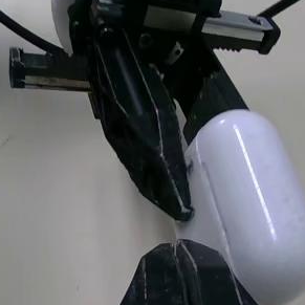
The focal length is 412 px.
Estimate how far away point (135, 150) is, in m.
0.126
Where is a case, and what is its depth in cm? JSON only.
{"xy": [260, 203], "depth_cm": 9.8}
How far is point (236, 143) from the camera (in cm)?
10.9
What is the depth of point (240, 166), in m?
0.105
